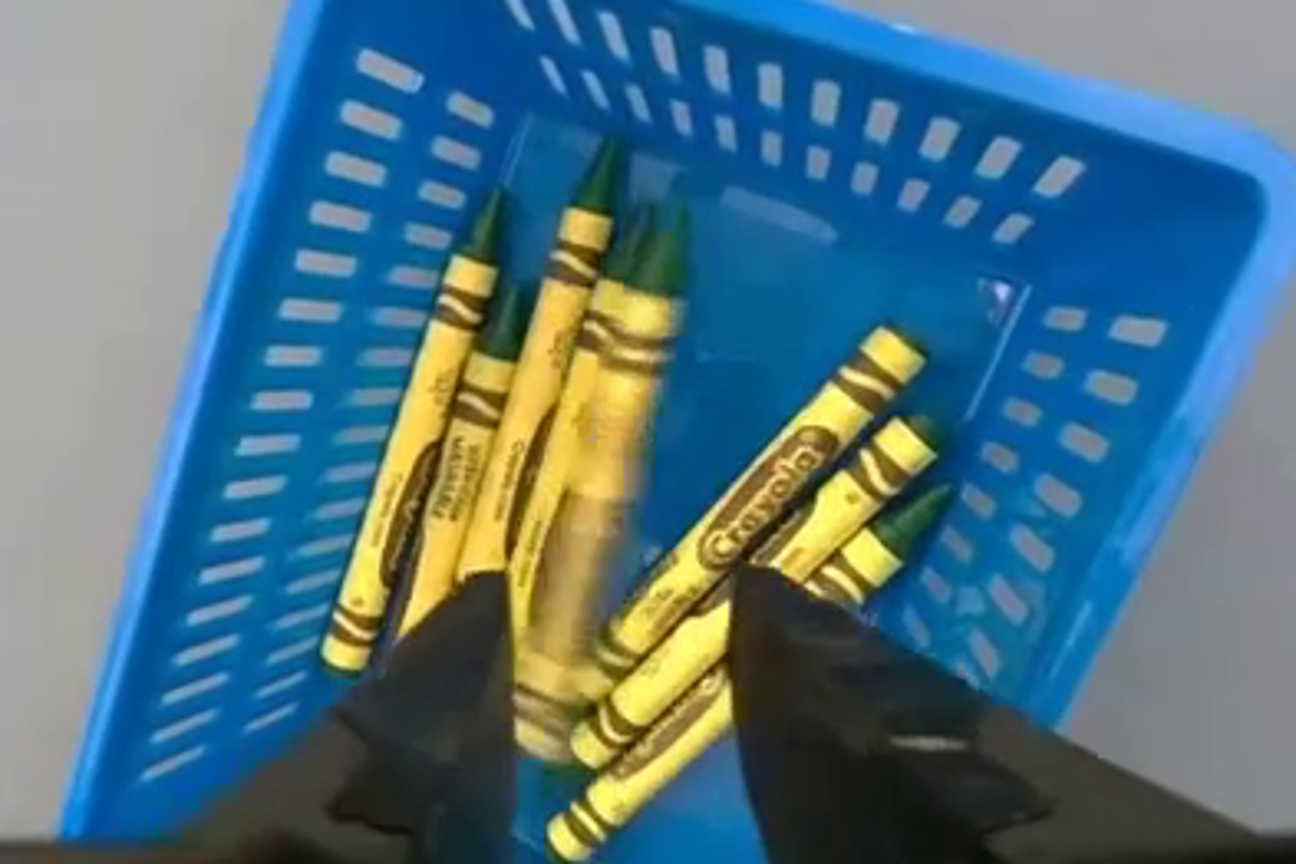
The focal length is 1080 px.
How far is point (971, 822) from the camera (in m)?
0.060
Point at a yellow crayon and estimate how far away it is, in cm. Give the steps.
Position in the image: (469, 272)
Edges: (340, 670), (498, 191)
Span in the image = sqrt((498 - 340)^2 + (670 - 191)^2) = 504 px
True span ≈ 8.9 cm
Depth = focal length * true span / span in the image = 1080 * 8.9 / 504 = 19.1 cm
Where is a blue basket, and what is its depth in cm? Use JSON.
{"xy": [954, 192], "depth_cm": 14.0}
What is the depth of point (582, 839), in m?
0.186
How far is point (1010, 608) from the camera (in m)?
0.129
